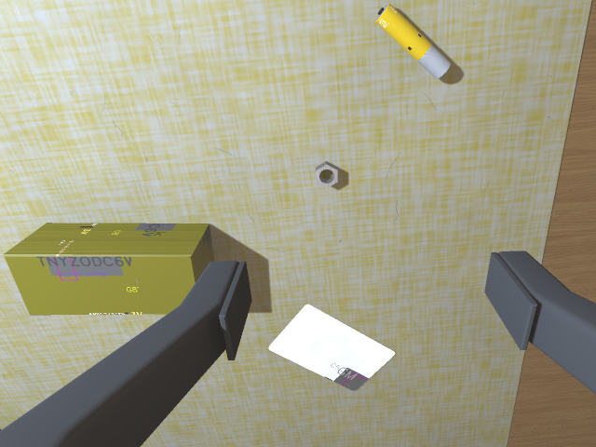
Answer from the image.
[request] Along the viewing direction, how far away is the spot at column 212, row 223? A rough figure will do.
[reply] Estimated at 25 cm.
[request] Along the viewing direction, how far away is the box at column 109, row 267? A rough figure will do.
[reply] Estimated at 22 cm.
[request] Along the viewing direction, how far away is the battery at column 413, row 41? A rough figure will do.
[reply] Estimated at 19 cm.
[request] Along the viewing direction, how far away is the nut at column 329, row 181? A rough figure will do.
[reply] Estimated at 23 cm.
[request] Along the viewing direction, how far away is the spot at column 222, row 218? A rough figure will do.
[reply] Estimated at 25 cm.
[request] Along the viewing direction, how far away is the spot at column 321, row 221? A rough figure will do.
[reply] Estimated at 25 cm.
